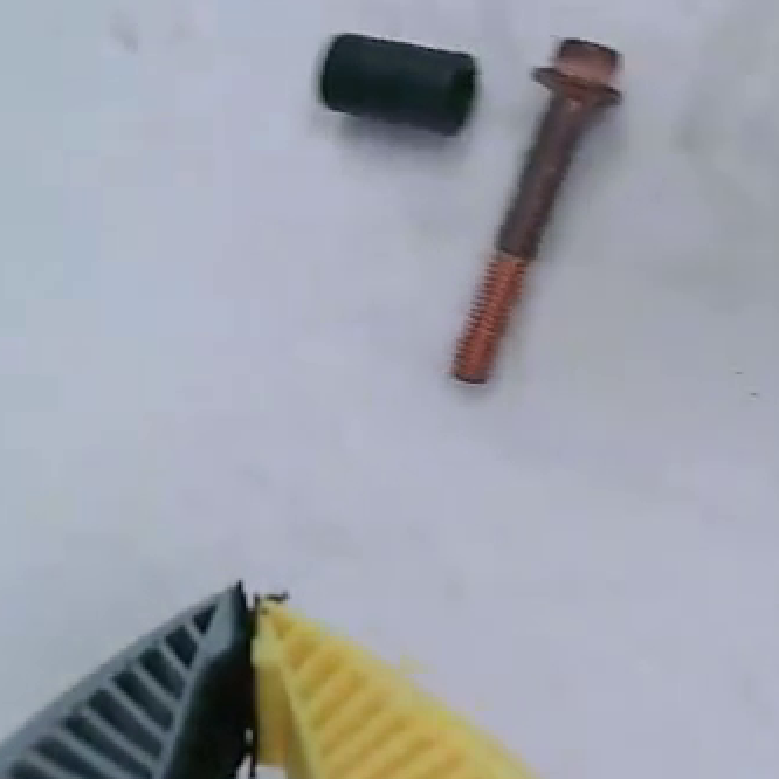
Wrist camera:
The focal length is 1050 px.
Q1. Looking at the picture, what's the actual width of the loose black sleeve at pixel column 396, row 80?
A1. 1.8 cm

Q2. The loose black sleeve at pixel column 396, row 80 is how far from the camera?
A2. 24.2 cm

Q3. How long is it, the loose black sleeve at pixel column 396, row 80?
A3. 3.7 cm

